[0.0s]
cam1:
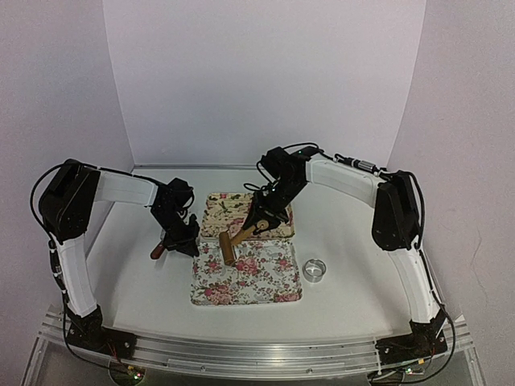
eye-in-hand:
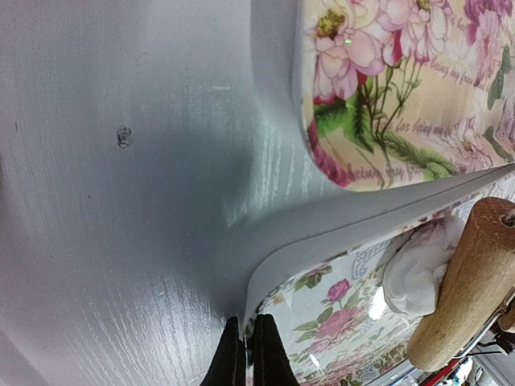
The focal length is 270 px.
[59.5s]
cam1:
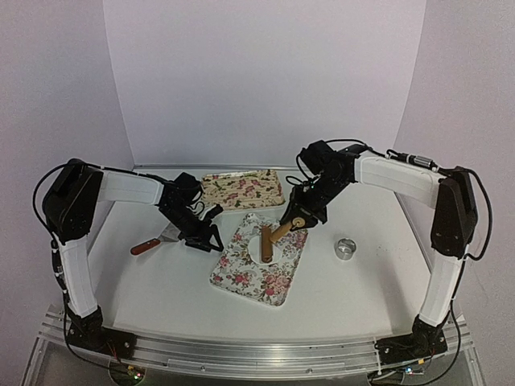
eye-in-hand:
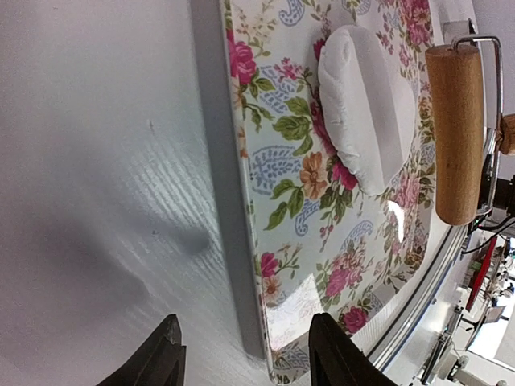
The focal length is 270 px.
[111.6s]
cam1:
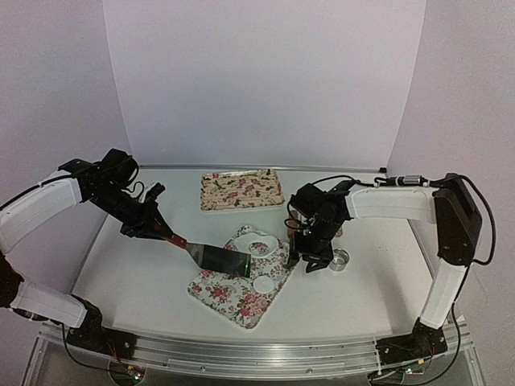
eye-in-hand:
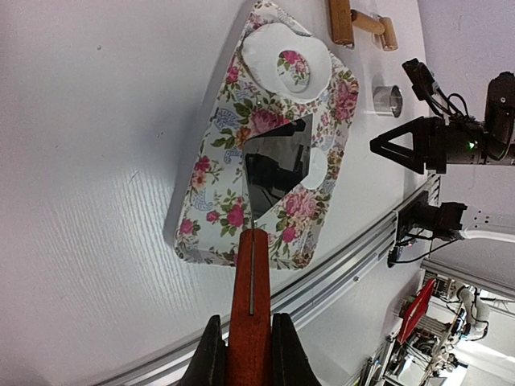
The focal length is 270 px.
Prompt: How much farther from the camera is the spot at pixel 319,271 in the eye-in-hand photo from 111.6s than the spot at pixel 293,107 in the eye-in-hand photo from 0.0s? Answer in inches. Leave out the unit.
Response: 13.5

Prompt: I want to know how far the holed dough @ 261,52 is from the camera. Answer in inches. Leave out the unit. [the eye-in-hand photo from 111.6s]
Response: 10.5

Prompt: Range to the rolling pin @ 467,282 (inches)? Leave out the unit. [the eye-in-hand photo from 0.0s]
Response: 2.9

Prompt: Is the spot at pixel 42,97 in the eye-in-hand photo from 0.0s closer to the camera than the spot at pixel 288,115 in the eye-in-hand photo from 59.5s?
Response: Yes.

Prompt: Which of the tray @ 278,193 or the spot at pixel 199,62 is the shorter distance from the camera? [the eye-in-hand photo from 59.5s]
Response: spot at pixel 199,62

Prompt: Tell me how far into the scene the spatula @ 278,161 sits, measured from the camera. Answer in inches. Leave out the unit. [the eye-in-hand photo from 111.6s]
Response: 8.5

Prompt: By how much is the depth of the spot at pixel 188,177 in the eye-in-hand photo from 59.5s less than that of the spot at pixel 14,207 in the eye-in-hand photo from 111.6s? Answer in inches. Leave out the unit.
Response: 2.3

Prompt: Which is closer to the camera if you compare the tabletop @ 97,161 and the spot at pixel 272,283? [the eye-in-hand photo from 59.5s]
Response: tabletop @ 97,161

